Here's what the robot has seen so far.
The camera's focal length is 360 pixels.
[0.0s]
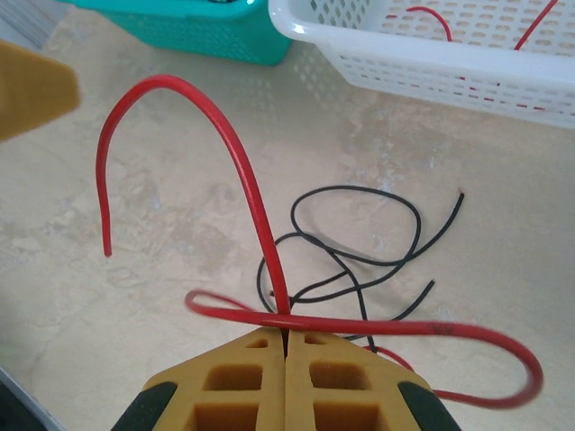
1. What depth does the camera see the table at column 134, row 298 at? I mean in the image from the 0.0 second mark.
33.1 centimetres from the camera.
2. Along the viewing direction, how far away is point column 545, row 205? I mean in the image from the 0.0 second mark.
Point column 545, row 205 sits about 25.1 centimetres away.
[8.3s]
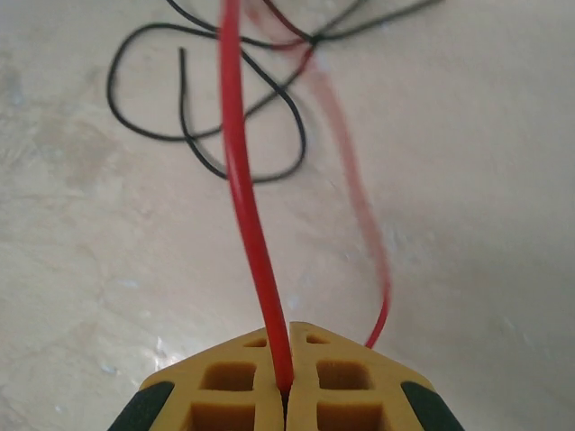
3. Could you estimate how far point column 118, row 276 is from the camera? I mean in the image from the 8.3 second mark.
20.5 centimetres or so.
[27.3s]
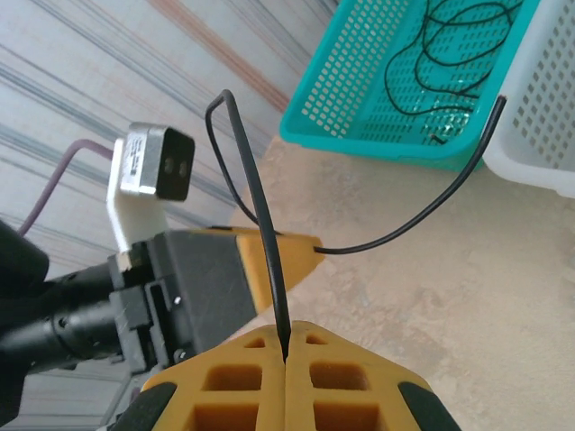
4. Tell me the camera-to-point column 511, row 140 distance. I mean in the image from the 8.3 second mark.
Its depth is about 17.1 centimetres.
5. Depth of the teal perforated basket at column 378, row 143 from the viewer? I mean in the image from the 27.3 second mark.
The teal perforated basket at column 378, row 143 sits about 34.7 centimetres away.
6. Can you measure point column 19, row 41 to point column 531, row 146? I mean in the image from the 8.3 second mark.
approx 35.3 centimetres
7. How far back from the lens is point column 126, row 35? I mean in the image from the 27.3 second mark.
I'd say 54.2 centimetres.
